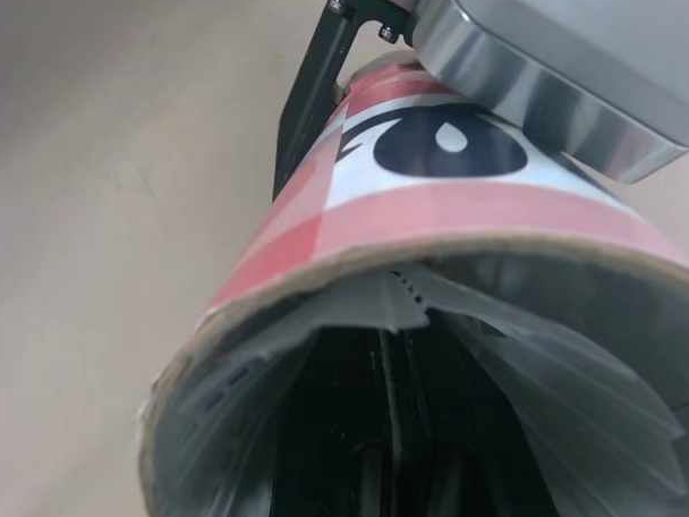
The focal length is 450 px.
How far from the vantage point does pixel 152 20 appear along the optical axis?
174mm

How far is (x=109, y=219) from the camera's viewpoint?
160mm

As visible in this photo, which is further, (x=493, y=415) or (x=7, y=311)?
(x=7, y=311)

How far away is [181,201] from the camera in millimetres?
167

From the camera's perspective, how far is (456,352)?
69 millimetres

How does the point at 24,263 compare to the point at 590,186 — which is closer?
the point at 590,186

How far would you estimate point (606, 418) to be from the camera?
6.8 centimetres

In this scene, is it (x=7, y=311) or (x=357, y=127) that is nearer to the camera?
(x=357, y=127)

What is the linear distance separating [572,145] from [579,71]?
0.038ft

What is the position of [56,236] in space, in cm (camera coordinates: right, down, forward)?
(-10.2, -0.8, 15.5)

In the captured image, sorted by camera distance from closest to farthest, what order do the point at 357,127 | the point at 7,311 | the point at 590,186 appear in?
the point at 590,186
the point at 357,127
the point at 7,311

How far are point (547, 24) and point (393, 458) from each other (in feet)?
0.19

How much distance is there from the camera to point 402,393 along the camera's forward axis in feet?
0.20

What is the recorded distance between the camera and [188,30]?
0.579 ft

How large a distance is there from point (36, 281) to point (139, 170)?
0.172 ft

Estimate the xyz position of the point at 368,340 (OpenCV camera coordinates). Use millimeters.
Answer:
(4, 13, 69)

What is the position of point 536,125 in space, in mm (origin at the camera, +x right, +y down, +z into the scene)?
(28, -20, 66)

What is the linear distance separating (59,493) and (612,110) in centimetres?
18.3

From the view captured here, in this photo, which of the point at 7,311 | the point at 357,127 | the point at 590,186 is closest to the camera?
the point at 590,186

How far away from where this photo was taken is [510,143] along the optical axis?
62 millimetres

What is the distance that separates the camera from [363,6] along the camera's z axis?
0.356 ft

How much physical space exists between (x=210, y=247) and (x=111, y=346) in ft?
0.16
